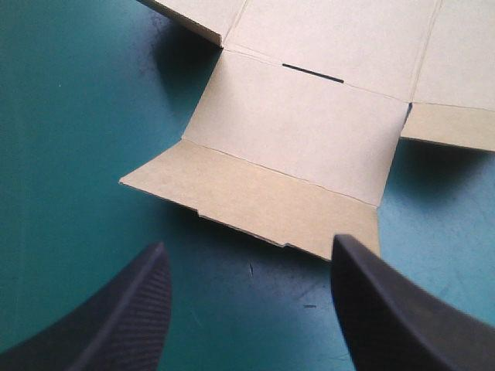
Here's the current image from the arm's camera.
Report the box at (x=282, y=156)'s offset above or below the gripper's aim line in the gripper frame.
Move the gripper 37 millimetres down.
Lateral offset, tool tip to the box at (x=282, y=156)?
Estimate: 33 millimetres to the right.
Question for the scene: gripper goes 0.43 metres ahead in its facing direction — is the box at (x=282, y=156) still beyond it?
Nope.
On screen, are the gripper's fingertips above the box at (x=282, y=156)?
Nope.
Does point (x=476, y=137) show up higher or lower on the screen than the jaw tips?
Point (x=476, y=137) is higher in the picture.
